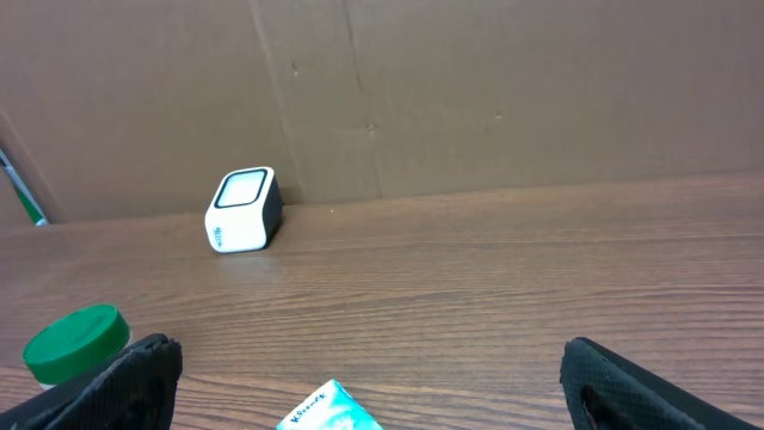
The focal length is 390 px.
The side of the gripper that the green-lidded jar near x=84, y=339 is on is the left.
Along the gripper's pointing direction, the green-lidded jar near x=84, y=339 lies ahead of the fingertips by 6.1 inches.
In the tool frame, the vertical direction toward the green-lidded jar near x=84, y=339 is down.
